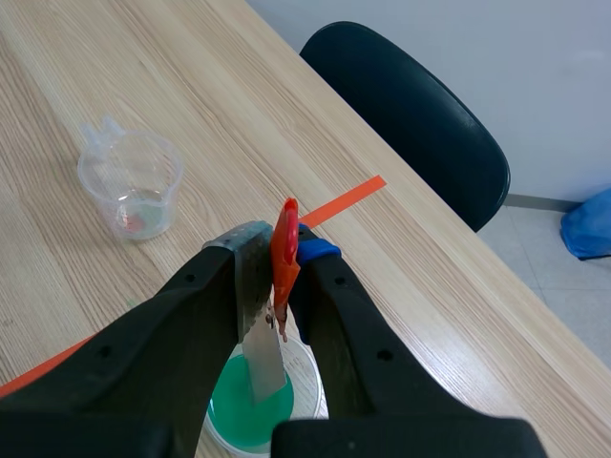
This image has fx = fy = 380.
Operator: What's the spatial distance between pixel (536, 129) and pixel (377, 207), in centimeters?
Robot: 105.3 cm
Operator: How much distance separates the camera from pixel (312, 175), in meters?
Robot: 0.526 m
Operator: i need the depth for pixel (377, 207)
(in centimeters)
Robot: 52.8 cm
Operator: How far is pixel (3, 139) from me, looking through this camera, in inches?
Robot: 16.7 in
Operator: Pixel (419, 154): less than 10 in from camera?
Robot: no
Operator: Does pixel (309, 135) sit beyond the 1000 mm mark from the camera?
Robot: no
